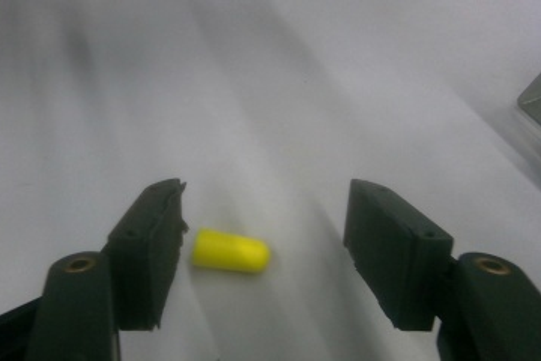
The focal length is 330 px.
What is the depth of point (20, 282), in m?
0.112
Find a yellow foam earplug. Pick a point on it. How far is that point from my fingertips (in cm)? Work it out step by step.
Where the fingertips would meet: pixel (261, 200), depth ≈ 11.2 cm
Yellow foam earplug: pixel (226, 251), depth ≈ 10.3 cm
Forward = object depth − fingertip depth = 10.3 − 11.2 = -0.9 cm
Right of the fingertips ≈ -1.2 cm
Down from the fingertips ≈ 1.6 cm
Straight-line distance = √(forward² + right² + down²) = √((-0.9)² + (-1.2)² + 1.6²) = 2.2 cm
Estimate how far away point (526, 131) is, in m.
0.134
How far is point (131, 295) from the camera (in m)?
0.066
